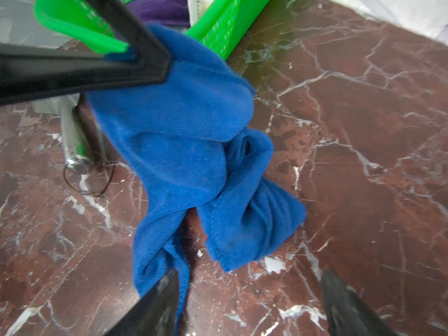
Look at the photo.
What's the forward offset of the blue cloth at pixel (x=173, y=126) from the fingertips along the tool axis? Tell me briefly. 4.2 centimeters in the pointing direction.
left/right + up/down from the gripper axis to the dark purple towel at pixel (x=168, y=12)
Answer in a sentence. Move the gripper 9.8 centimeters left and 14.7 centimeters up.
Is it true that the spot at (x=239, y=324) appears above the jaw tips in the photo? No.
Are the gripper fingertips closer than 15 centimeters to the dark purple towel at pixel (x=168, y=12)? no
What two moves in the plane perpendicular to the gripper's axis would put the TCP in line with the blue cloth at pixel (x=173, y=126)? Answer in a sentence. The alignment correction needed for the blue cloth at pixel (x=173, y=126) in gripper coordinates is 3.9 centimeters left and 6.0 centimeters up.
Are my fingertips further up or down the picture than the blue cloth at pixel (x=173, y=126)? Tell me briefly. The fingertips are further down in the picture.
